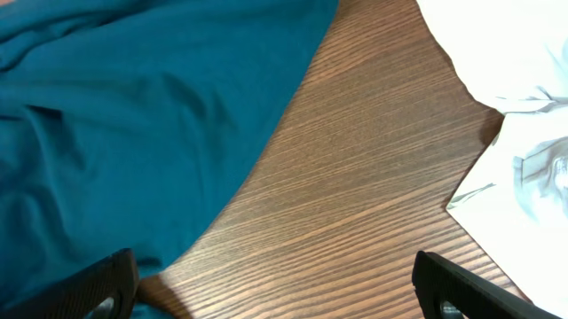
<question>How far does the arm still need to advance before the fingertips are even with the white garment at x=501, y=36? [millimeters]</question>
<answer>182 mm</answer>
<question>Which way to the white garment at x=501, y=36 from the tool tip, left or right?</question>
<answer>right</answer>
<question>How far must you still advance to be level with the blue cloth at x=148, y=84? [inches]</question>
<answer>8.0 in</answer>
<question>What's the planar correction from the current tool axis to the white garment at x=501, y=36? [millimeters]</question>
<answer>179 mm right and 65 mm up</answer>
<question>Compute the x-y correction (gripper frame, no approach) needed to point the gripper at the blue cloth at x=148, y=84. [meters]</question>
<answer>0.127 m left and 0.023 m up</answer>
